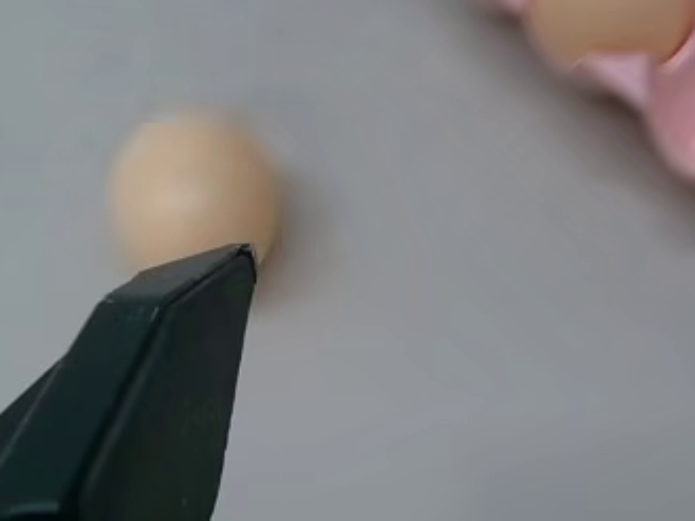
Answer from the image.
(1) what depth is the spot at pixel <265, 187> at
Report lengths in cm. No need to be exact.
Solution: The spot at pixel <265, 187> sits about 20 centimetres away.
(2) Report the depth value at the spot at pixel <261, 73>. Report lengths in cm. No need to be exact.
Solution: 25 centimetres.
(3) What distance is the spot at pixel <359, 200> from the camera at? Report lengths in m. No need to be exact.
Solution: Around 0.22 metres.
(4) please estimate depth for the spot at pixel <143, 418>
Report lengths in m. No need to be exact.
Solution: Its depth is about 0.07 metres.
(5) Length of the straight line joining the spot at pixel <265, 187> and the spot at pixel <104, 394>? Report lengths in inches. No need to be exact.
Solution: ~5 inches
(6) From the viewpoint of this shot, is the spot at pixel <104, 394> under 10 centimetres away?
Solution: Yes
